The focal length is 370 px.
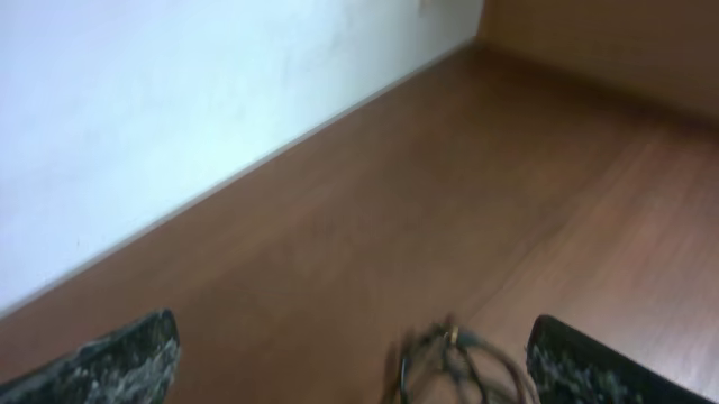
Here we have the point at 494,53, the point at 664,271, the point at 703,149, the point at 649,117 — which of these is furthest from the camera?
the point at 494,53

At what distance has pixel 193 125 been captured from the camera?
0.497 m

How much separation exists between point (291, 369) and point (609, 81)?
2.660ft

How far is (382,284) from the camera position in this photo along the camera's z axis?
452mm

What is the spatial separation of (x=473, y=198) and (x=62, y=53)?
1.700 feet

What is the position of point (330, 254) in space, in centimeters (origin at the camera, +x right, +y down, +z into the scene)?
(-3.9, 6.8, 48.4)

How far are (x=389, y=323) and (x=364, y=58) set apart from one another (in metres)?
0.473

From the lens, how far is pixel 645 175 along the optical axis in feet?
1.841

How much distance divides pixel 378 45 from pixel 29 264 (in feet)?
2.012

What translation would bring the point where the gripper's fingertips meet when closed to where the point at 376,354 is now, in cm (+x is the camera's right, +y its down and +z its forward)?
(1.9, 13.1, 30.0)

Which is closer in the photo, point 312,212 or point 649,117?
point 312,212

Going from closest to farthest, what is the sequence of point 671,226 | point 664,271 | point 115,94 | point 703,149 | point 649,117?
point 115,94 < point 664,271 < point 671,226 < point 703,149 < point 649,117

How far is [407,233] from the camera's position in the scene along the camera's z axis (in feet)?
1.649

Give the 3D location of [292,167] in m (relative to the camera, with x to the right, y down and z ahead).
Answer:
(-0.111, -0.057, 0.598)

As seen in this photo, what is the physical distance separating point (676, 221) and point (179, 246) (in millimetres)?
689

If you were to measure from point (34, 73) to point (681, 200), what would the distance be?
81.2 cm

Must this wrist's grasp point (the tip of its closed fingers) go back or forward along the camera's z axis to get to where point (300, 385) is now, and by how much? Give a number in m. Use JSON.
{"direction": "forward", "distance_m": 0.281}

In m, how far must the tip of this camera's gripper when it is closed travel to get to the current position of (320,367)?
0.328

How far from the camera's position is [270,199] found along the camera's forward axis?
554 millimetres

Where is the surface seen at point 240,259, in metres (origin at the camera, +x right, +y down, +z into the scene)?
(-0.158, 0.076, 0.484)

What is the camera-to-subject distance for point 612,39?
716 millimetres

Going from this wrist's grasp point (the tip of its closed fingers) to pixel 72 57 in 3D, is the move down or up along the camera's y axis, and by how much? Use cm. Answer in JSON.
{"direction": "up", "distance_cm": 18.1}

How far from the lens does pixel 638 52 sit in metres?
0.695

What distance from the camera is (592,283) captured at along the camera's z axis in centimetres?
44.1

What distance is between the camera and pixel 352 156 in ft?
2.012

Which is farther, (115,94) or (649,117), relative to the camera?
(649,117)

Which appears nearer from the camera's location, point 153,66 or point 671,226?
point 153,66
